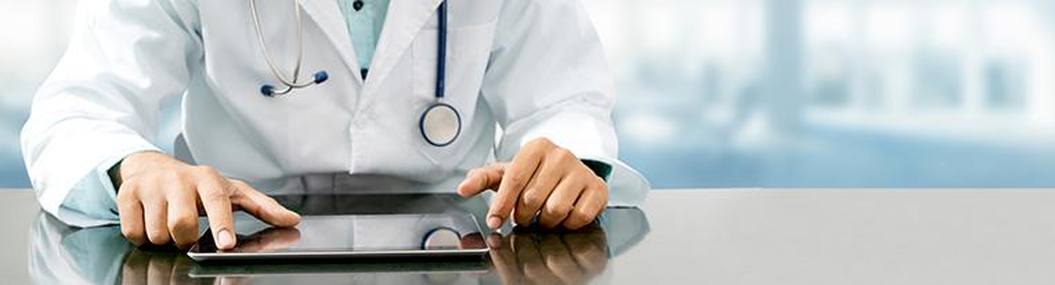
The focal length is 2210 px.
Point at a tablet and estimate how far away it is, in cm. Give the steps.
Location: (353, 238)
Edge pixels: (190, 252), (480, 233)
Size in pixels = sqrt((480 - 190)^2 + (252 - 233)^2) = 291 px
Physical size: about 23.0 cm
Depth = focal length * physical size / size in pixels = 2210 * 23.0 / 291 = 174.7 cm
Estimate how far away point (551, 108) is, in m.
2.306
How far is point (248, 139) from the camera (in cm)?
236.0
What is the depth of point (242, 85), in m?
2.275
